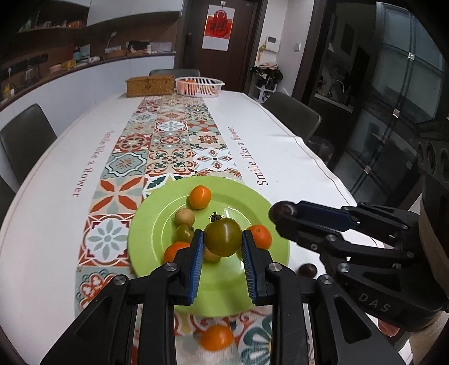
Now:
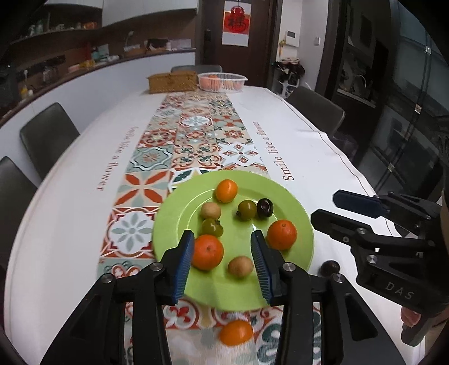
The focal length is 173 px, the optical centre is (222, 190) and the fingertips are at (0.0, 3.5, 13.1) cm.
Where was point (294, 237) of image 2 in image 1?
[268, 242]
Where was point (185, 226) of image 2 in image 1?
[159, 233]
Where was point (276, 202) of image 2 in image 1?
[250, 207]
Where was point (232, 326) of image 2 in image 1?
[212, 332]
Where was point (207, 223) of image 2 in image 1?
[181, 229]
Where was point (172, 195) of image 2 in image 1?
[146, 202]
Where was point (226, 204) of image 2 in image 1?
[200, 210]
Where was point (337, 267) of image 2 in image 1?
[315, 270]
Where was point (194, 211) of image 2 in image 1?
[168, 218]
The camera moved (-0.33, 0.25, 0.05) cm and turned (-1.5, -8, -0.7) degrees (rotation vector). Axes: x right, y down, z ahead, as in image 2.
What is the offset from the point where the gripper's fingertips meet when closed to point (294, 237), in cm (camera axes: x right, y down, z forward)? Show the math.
In image 1: (268, 242)
Lens distortion: small
Corrected for the turn = (268, 242) rotated by (1.5, 8, 0.7) degrees = (294, 240)
Disparity in y = 240 - 237 = 3 px, too small to triangulate
Depth: about 20.0 cm
Right of the camera: about 9.1 cm
Down from the camera: about 5.9 cm
From the fingertips = (right, down, depth) - fingertips = (9.1, 5.9, 20.0) - (0.0, 3.5, 13.1) = (9.1, 2.4, 6.9) cm
If I closed now, would that point be between the fingertips? no
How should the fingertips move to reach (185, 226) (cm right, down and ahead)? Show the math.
In image 1: (159, 233)
Lens distortion: small
Corrected for the turn = (159, 233) rotated by (1.5, 8, 0.7) degrees = (185, 226)
Disparity in x = 185 - 185 = 0 px, too small to triangulate
Depth: about 22.9 cm
Right of the camera: about -5.1 cm
Down from the camera: about 4.9 cm
From the fingertips = (right, down, depth) - fingertips = (-5.1, 4.9, 22.9) - (0.0, 3.5, 13.1) = (-5.1, 1.4, 9.8) cm
If I closed now, would that point be between the fingertips? no
